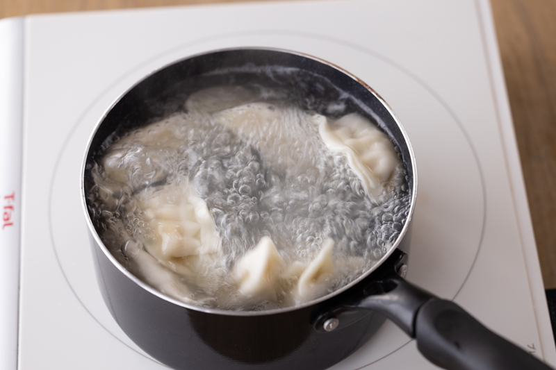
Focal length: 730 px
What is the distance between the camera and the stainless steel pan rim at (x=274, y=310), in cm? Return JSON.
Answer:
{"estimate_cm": 35.2}
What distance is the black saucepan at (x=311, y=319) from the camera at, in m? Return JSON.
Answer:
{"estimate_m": 0.363}
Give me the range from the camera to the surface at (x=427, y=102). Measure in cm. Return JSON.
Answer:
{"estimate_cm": 51.4}
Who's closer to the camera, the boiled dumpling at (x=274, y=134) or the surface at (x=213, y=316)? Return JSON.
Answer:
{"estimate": "surface at (x=213, y=316)"}
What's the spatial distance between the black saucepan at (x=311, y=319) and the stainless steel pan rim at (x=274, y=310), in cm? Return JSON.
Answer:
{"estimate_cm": 2.2}
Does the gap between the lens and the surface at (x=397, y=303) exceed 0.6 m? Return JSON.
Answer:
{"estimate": false}
